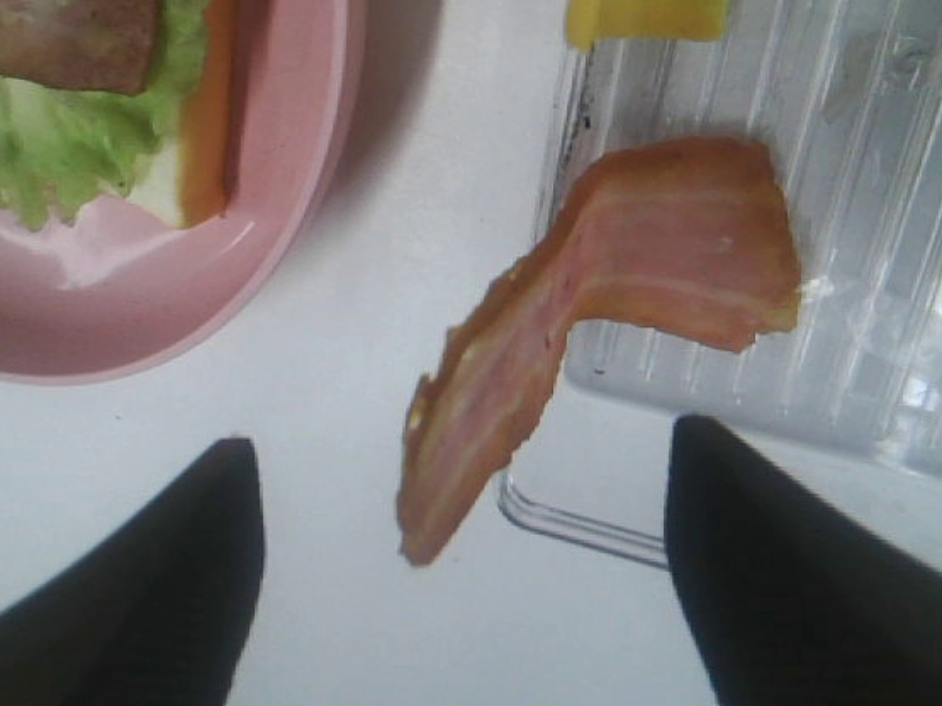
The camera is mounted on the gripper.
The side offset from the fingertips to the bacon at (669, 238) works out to 2.0 in to the right.
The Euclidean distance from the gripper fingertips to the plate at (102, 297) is 6.2 in.
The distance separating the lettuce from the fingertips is 6.1 in.
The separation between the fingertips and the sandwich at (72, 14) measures 5.6 in.
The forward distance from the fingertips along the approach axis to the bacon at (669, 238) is 3.1 in.
